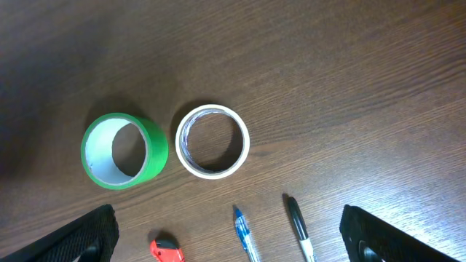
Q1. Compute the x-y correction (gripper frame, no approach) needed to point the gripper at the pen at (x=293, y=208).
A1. right by 7.6 cm and down by 13.6 cm

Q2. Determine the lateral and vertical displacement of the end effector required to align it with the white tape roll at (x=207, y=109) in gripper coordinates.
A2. left by 3.0 cm and down by 2.7 cm

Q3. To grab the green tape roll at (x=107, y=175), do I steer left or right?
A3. left

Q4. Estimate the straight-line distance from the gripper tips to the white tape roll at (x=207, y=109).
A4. 20.9 cm

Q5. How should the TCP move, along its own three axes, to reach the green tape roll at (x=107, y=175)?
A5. left by 15.4 cm, down by 10.1 cm and forward by 16.8 cm

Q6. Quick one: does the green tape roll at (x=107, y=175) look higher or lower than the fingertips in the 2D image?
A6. higher

